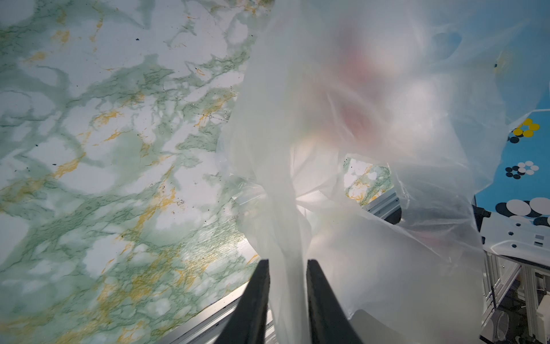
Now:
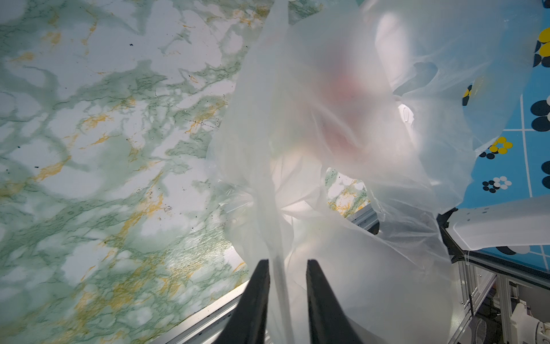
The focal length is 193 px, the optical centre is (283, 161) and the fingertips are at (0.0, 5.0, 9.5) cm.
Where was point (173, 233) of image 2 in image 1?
[186, 226]
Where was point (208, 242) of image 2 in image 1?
[221, 235]
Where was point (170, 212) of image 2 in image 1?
[183, 205]
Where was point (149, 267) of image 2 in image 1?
[165, 260]
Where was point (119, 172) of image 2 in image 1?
[132, 167]
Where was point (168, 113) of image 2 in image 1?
[176, 107]
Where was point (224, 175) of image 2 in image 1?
[235, 168]
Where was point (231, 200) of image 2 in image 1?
[243, 193]
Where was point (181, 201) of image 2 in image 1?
[193, 194]
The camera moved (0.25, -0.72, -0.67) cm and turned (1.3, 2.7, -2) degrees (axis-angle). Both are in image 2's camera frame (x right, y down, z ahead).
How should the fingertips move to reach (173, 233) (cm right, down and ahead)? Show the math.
Same point in image 1: (186, 226)
Lens distortion: small
Corrected for the turn = (186, 226) rotated by (-1.3, -2.7, 2) degrees = (171, 229)
Parallax in y = 229 - 233 = -4 px, too small to triangulate
Depth ≈ 28.0 cm
Right of the camera ≈ -16.1 cm
Down from the camera ≈ 9.7 cm
Offset = (right, down, depth) - fingertips = (-16.1, 9.7, 28.0) - (0.0, 5.0, 9.5) = (-16.1, 4.7, 18.5) cm
Would closing now pinch that exact spot? no
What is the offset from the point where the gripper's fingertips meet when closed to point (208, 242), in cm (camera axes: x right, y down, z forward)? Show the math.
Same point in image 1: (221, 235)
Lens distortion: small
Corrected for the turn = (221, 235) rotated by (-1.3, -2.7, 2) degrees = (207, 239)
Parallax in y = 239 - 242 = -3 px, too small to triangulate
Depth ≈ 30.3 cm
Right of the camera ≈ -11.9 cm
Down from the camera ≈ 12.0 cm
Offset = (right, down, depth) - fingertips = (-11.9, 12.0, 30.3) - (0.0, 5.0, 9.5) = (-11.9, 7.0, 20.8) cm
Would closing now pinch that exact spot? no
